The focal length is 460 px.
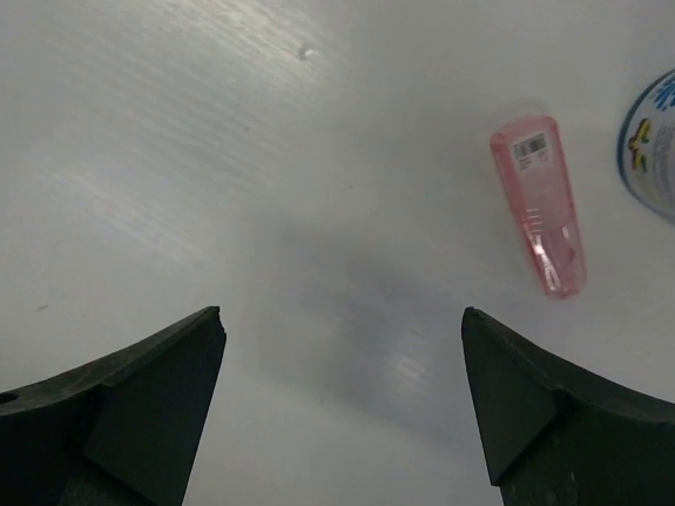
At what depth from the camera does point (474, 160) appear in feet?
0.659

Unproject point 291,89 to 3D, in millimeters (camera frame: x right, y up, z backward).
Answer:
(-19, 69, -195)

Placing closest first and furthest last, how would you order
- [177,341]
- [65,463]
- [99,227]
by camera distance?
1. [65,463]
2. [177,341]
3. [99,227]

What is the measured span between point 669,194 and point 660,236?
46 mm

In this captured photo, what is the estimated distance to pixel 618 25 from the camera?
0.599 ft

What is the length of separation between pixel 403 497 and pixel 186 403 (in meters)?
0.186

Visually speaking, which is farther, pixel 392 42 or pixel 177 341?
pixel 392 42

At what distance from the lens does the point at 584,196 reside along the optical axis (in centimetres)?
20.4

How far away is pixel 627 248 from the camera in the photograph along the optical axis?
0.688 feet

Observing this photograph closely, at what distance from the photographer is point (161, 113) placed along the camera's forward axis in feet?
0.657

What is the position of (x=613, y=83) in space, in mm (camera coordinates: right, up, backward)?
(117, 72, -189)

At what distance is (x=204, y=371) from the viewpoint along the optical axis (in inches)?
5.29

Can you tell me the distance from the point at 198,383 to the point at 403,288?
0.116m

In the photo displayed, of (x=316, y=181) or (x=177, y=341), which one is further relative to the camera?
(x=316, y=181)

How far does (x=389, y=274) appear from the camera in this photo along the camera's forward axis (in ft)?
0.714

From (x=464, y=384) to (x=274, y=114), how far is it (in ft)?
0.528

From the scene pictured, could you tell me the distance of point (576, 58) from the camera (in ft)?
0.613

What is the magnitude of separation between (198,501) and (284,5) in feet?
0.850

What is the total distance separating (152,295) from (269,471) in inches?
4.59

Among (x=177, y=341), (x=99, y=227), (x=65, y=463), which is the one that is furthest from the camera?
(x=99, y=227)

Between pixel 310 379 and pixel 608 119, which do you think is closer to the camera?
pixel 608 119

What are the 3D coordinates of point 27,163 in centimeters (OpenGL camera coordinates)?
(-13.7, 3.9, -20.9)

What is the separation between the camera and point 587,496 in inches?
2.57
